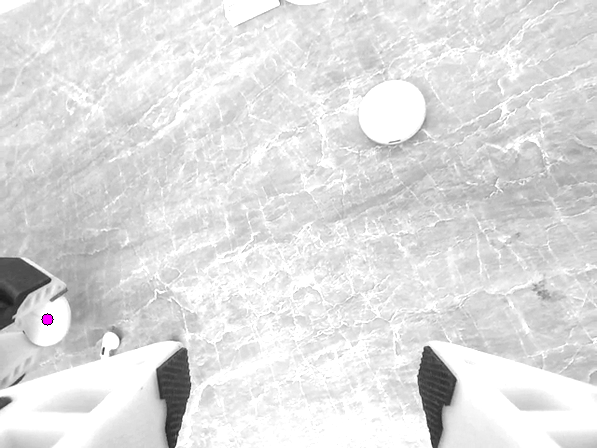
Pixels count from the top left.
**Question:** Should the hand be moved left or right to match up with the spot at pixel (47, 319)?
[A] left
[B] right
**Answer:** [A] left

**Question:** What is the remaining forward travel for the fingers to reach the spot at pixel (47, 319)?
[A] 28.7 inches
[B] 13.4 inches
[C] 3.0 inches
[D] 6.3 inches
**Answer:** [D] 6.3 inches

